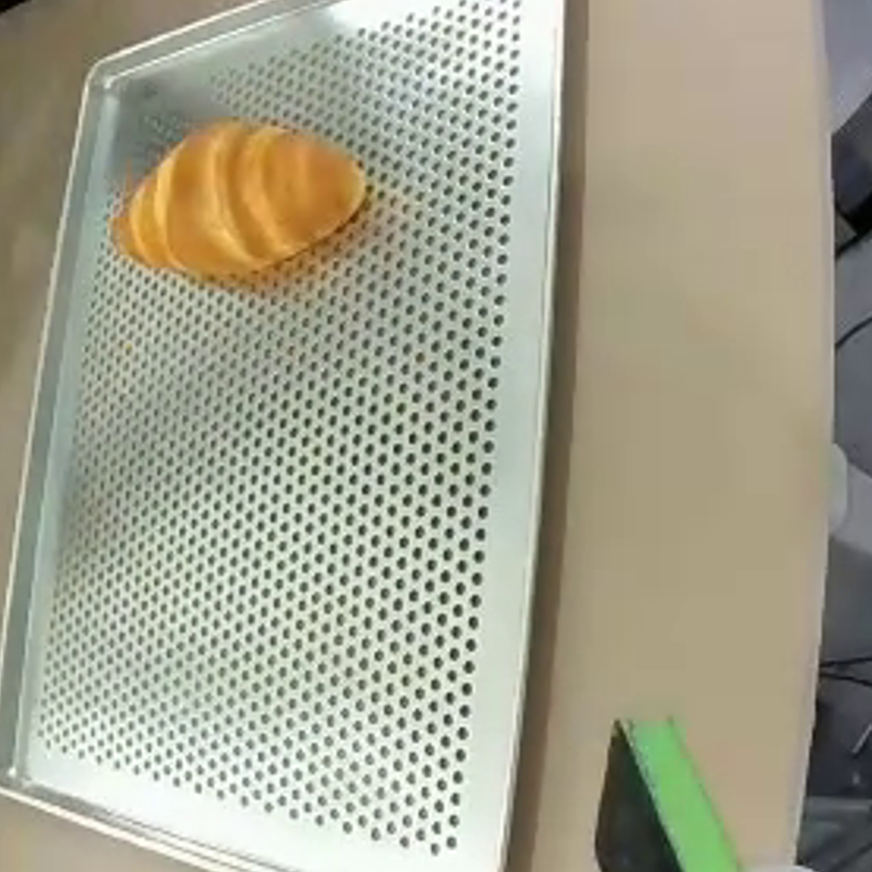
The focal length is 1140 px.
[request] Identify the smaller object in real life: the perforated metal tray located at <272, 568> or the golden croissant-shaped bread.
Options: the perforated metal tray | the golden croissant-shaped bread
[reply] the golden croissant-shaped bread
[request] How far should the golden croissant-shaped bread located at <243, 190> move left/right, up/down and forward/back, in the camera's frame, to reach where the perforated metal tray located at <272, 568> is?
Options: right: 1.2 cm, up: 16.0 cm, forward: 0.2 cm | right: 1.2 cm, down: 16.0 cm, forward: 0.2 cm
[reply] right: 1.2 cm, down: 16.0 cm, forward: 0.2 cm
